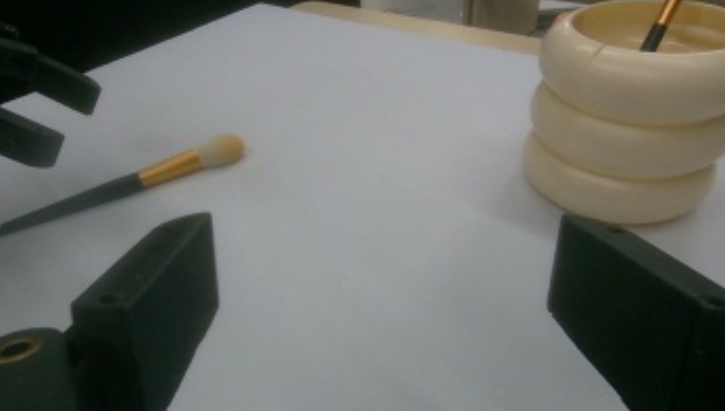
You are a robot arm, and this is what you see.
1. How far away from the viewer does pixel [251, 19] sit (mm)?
616 millimetres.
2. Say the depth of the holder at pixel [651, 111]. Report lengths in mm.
216 millimetres.
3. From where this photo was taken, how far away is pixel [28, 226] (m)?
0.306 metres.
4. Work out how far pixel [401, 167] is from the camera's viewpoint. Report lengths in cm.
32.6 centimetres.
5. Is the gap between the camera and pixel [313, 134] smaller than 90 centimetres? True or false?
True.
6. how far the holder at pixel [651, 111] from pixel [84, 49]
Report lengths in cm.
130.2 centimetres.
